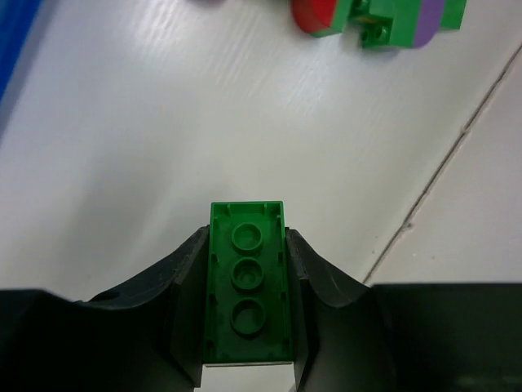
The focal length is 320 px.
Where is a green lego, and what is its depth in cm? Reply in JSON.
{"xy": [247, 314], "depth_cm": 11.6}
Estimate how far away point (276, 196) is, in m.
0.257
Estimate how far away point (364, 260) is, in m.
0.309
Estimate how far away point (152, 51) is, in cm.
19.7
